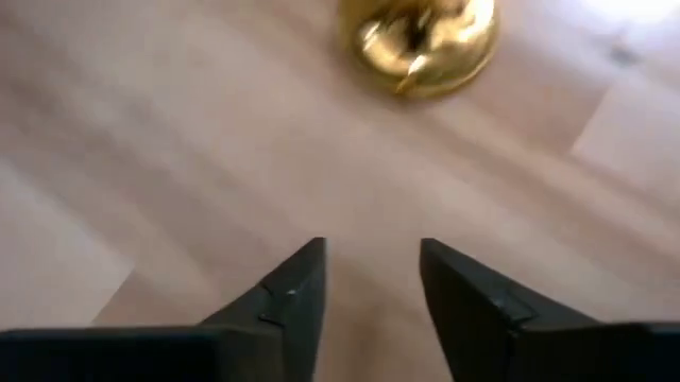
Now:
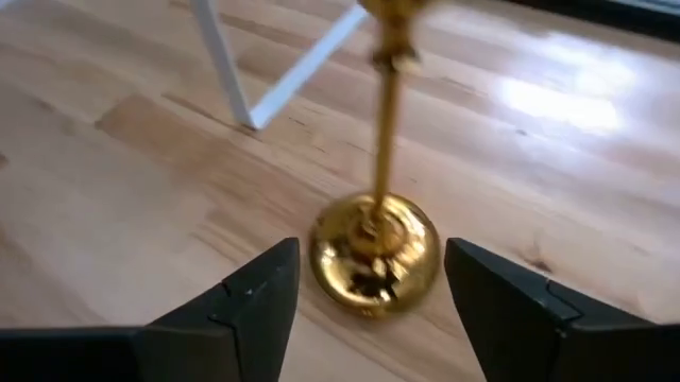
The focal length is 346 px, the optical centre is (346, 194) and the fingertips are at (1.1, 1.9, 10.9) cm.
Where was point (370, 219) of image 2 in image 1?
out of view
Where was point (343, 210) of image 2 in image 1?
out of view
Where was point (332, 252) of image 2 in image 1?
[376, 26]
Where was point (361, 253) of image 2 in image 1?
[405, 6]
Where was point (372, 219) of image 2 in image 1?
out of view
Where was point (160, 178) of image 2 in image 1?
out of view
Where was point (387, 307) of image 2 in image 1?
[419, 77]
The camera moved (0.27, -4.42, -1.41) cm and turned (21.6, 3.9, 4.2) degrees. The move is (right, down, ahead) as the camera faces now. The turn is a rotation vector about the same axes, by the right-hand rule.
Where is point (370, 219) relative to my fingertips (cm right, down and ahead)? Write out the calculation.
Match in image 1: out of view, so can't triangulate
Depth ≈ 17.5 cm
Right of the camera = (x − centre x) × depth ÷ focal length = (370 − 346) × 17.5 ÷ 346 = 1.2 cm
Down from the camera = (y − centre y) × depth ÷ focal length = (219 − 194) × 17.5 ÷ 346 = 1.3 cm
From the fingertips = (right, down, depth) − fingertips = (1.2, 1.3, 17.5) − (1.1, 1.9, 10.9) = (0.1, -0.6, 6.6) cm
Between the fingers? no
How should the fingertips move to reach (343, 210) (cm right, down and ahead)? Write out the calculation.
Match in image 1: out of view, so can't triangulate
Depth ≈ 18.6 cm
Right of the camera = (x − centre x) × depth ÷ focal length = (343 − 346) × 18.6 ÷ 346 = -0.2 cm
Down from the camera = (y − centre y) × depth ÷ focal length = (210 − 194) × 18.6 ÷ 346 = 0.9 cm
From the fingertips = (right, down, depth) − fingertips = (-0.2, 0.9, 18.6) − (1.1, 1.9, 10.9) = (-1.3, -1.0, 7.7) cm
Between the fingers? no
